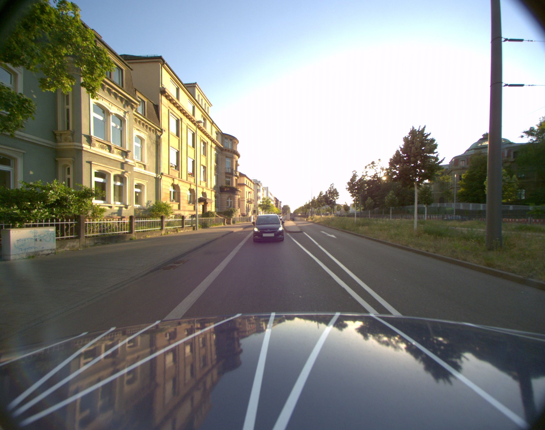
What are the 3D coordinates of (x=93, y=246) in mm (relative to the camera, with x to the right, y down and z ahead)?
(-8009, 1323, 8508)

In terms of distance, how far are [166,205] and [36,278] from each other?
13.3m

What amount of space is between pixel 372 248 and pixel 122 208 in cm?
1524

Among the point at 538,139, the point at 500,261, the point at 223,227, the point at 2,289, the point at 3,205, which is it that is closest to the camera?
the point at 2,289

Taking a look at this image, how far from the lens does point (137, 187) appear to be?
18.5m

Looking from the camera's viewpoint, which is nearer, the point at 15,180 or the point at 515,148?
the point at 15,180

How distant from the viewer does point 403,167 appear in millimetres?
11207

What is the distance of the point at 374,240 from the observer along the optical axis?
34.6 ft

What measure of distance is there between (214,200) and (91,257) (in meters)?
24.7

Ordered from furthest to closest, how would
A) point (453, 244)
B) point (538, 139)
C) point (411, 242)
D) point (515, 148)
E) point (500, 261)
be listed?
1. point (515, 148)
2. point (538, 139)
3. point (411, 242)
4. point (453, 244)
5. point (500, 261)

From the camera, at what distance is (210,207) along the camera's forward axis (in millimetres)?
30007

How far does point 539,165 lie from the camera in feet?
136

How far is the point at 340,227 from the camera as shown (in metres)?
20.2

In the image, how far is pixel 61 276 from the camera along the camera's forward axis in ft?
17.0

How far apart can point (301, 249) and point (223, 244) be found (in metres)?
4.94

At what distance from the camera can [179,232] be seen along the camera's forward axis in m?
15.1

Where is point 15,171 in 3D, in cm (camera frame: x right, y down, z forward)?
(-1178, -210, 872)

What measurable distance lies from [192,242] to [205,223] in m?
12.9

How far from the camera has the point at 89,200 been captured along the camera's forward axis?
7.89m

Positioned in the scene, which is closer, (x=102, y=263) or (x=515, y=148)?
(x=102, y=263)

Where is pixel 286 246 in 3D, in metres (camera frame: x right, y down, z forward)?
(0.70, 1.53, 9.98)

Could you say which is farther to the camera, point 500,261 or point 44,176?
point 44,176

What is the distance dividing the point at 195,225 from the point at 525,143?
7893 centimetres
